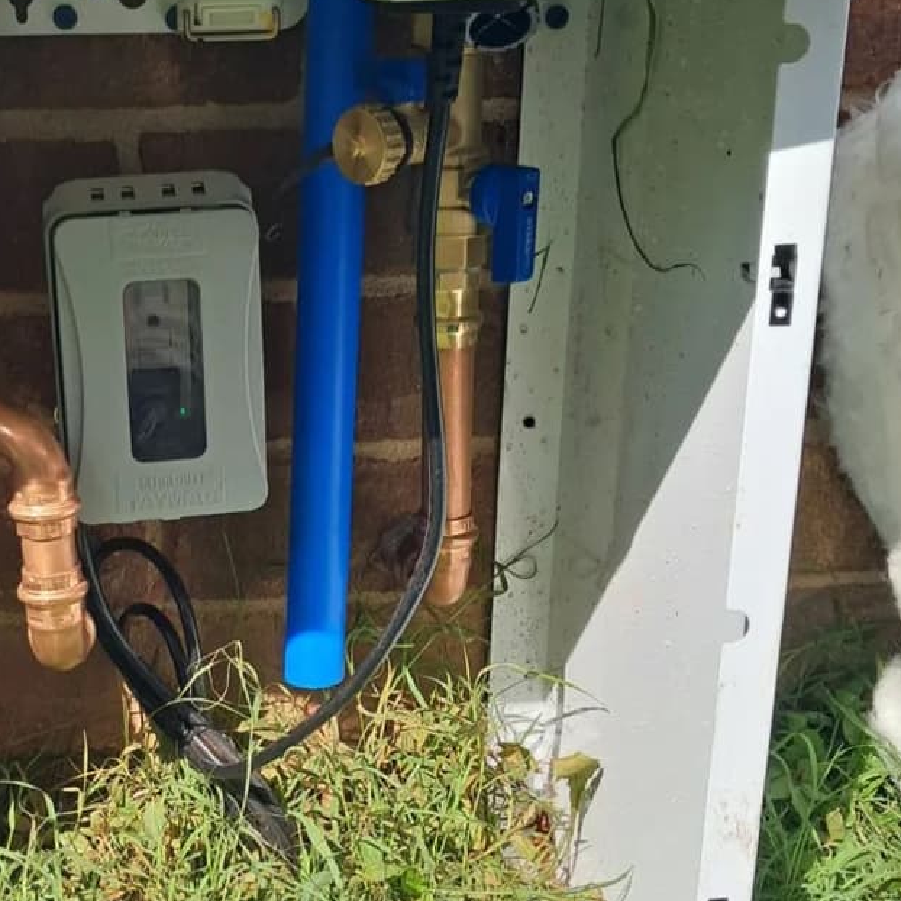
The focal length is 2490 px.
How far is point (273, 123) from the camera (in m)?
0.900
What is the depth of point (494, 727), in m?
0.949
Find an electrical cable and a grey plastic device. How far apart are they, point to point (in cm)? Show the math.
Electrical cable: at (180, 709), depth ≈ 90.6 cm
Grey plastic device: at (160, 344), depth ≈ 89.6 cm
Gap across the image ≈ 13.2 cm
Depth gap = 90.6 - 89.6 = 1.0 cm
Straight-line distance = √(gap across the image² + depth gap²) = √(13.2² + 1.0²) = 13.2 cm
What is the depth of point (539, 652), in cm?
95.4
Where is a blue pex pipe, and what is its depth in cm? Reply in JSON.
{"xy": [326, 335], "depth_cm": 86.3}
